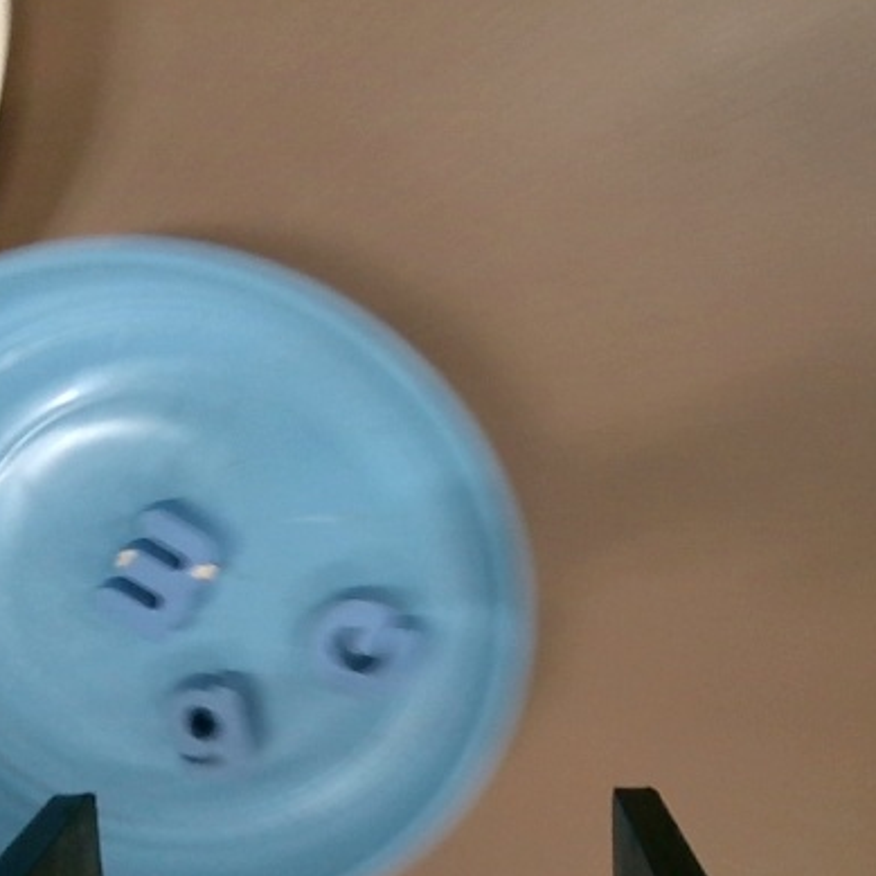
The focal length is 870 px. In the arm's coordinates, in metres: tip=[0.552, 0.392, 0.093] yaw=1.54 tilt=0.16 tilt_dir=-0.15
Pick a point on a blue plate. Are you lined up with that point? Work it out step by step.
Blue plate: at (140, 530)
Where the gripper would land: (377, 614)
Gap right in the picture: about -0.067 m
Gap up in the picture: about 0.024 m
Picture right, in the arm's axes = (cos(yaw), sin(yaw)) = (cos(1.54), sin(1.54)) = (0.031, 1.000)
Picture up, in the arm's axes = (-sin(yaw), cos(yaw)) = (-1.000, 0.031)
Move = gap right * picture right + gap up * picture up = -0.067 * (0.031, 1.000) + 0.024 * (-1.000, 0.031) = (-0.026, -0.066) m
New position = tip + move = (0.552, 0.392) + (-0.026, -0.066) = (0.526, 0.326) m
Length of the move = sqrt((-0.026)^2 + (-0.066)^2) = 0.071 m
Lined up (within 0.02 m)? 0.071 >= 0.02, so no
